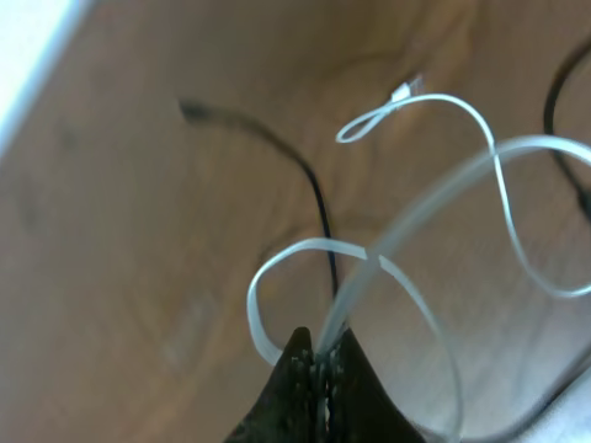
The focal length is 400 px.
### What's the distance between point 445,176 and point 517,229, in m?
They're about 0.062 m apart.

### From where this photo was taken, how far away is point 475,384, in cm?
Somewhere near 27.8 cm.

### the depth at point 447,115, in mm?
289 mm or so.

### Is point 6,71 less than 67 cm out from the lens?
Yes

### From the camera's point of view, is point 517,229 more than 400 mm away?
No

